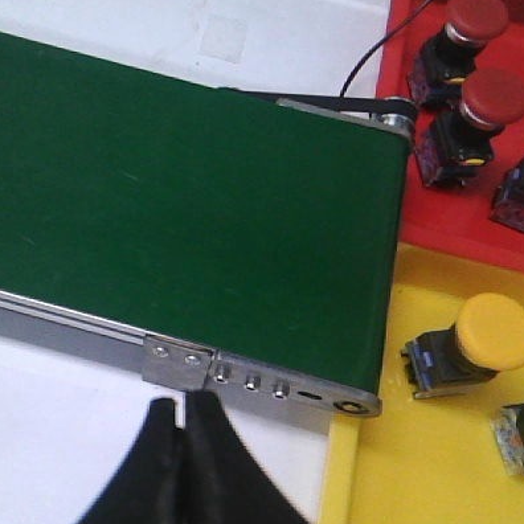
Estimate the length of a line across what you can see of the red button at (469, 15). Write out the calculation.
True size ~ 3.6 cm
Edges: (446, 15), (507, 15)
Size in the image = 507 - 446 = 61 px
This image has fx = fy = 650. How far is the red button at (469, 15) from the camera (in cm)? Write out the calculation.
Depth = focal length * true size / size in the image = 650 * 3.6 / 61 = 38.4 cm
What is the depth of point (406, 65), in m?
0.477
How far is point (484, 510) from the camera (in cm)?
34.5
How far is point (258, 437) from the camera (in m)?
0.354
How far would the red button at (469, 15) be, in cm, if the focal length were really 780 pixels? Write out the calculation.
Depth = focal length * true size / size in the image = 780 * 3.6 / 61 = 46.0 cm
